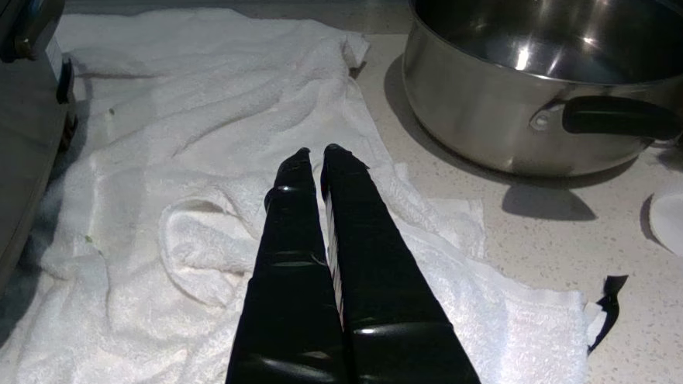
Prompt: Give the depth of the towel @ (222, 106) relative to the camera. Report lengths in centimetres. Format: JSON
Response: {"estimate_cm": 48.0}

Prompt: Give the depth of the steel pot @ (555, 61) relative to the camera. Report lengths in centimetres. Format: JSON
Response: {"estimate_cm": 55.0}

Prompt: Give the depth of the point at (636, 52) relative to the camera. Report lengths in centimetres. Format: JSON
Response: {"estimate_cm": 51.5}

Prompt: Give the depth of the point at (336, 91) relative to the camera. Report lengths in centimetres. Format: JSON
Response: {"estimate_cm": 52.1}

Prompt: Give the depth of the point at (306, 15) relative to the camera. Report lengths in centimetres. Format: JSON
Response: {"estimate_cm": 62.1}

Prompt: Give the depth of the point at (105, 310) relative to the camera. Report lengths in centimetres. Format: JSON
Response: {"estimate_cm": 31.7}

